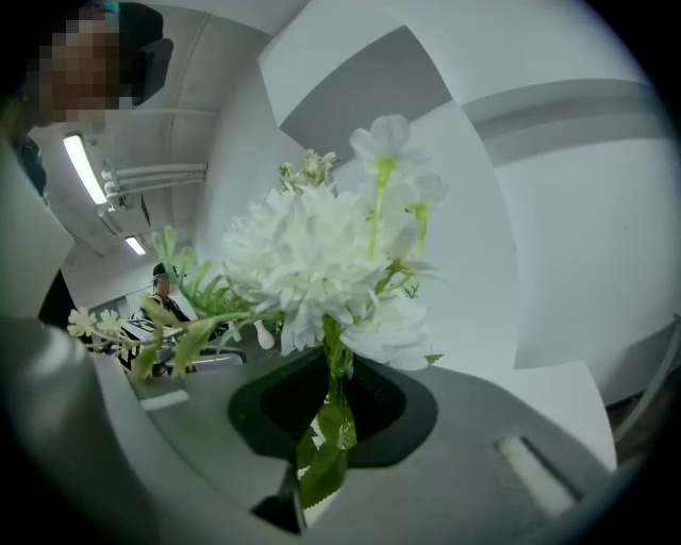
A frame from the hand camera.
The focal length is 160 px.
Q: Taking depth into account, what's the distance between pixel (470, 254) and pixel (483, 300) in inches?
A: 4.8
Q: For this photo, is pixel (227, 201) or pixel (458, 283) closer to the camera?
A: pixel (458, 283)
Q: What distance separates pixel (483, 300) from the camera in inches?
A: 12.3
